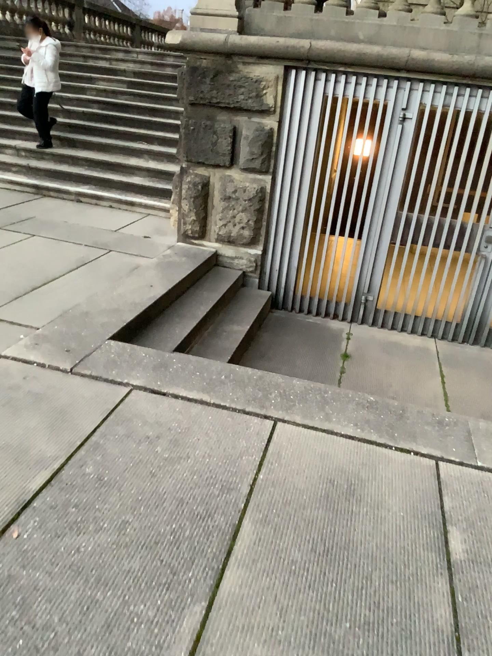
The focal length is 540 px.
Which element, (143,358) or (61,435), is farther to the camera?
(143,358)

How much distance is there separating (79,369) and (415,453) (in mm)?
1722

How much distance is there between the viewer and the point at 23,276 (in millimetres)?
4023

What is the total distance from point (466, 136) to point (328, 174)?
1.14 meters

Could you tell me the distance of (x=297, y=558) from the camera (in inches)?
72.7

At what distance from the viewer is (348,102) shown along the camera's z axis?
14.9ft

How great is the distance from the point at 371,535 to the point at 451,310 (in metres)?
3.38

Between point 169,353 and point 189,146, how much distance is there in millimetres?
2512

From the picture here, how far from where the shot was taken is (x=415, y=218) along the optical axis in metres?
4.72

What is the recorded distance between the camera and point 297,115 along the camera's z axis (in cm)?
466

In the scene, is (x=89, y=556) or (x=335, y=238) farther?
(x=335, y=238)

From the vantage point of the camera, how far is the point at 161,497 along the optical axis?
2051mm

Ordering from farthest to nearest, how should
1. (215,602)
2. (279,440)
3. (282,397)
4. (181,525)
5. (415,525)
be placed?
(282,397) > (279,440) > (415,525) > (181,525) > (215,602)

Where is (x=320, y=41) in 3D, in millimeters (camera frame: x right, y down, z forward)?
(603, -2242, 4359)

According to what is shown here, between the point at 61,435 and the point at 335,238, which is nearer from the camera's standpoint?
the point at 61,435

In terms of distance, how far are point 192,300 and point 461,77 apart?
276cm

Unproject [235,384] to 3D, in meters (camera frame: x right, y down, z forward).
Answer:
(-0.05, 0.33, 2.85)

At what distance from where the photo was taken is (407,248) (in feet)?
15.9

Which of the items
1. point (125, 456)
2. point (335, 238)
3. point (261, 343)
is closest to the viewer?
point (125, 456)

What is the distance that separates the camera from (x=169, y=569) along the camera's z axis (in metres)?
1.75

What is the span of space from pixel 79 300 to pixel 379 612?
2741 millimetres

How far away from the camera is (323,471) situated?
2299mm

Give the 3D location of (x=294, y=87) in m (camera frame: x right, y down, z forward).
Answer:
(0.42, -1.97, 4.59)
